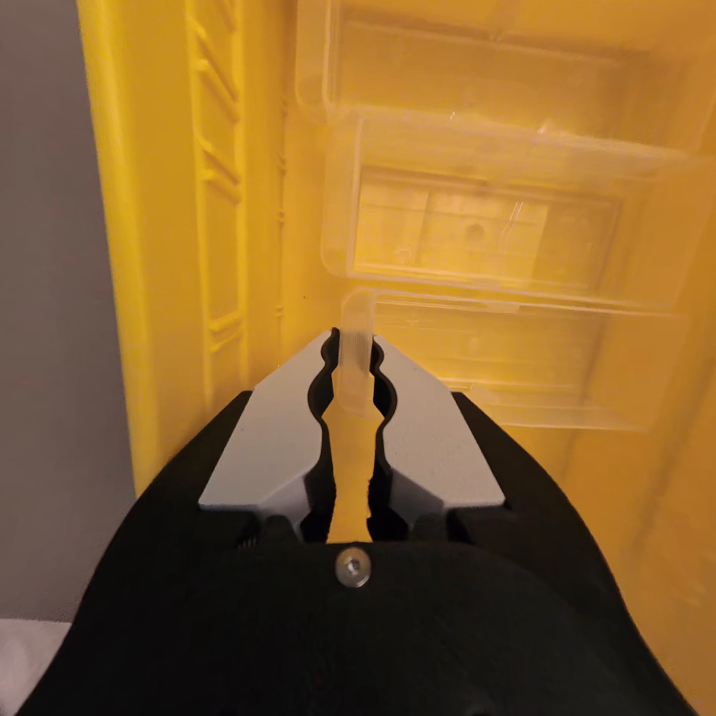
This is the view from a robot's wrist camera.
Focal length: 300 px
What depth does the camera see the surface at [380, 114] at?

About 130 millimetres

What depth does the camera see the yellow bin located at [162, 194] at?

About 67 millimetres

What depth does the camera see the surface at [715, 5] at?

About 114 millimetres

